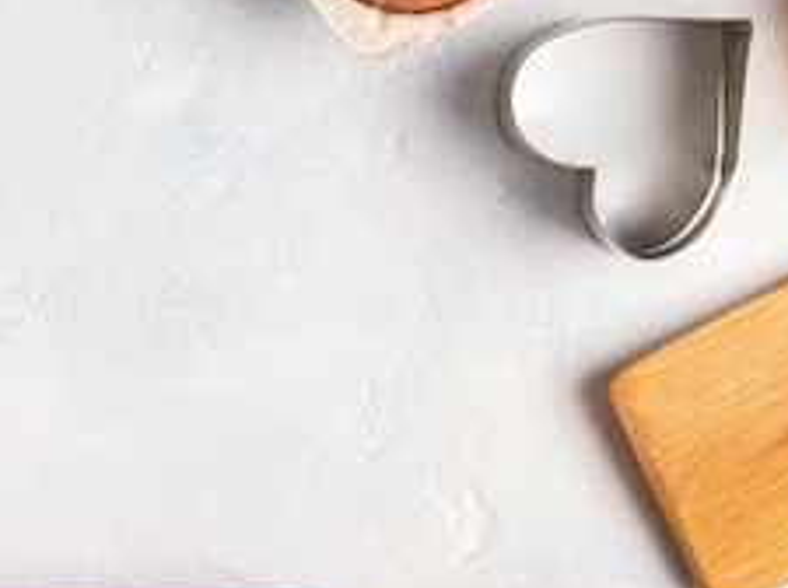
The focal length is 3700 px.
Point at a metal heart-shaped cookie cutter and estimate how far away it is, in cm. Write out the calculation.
Location: (635, 120)
Endpoints: (544, 33), (716, 204)
Size in pixels = sqrt((716 - 544)^2 + (204 - 33)^2) = 243 px
Actual size ≈ 5.4 cm
Depth = focal length * actual size / size in pixels = 3700 * 5.4 / 243 = 82.2 cm
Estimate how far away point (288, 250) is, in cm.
83.5
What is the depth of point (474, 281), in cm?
83.6
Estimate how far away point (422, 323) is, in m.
0.84
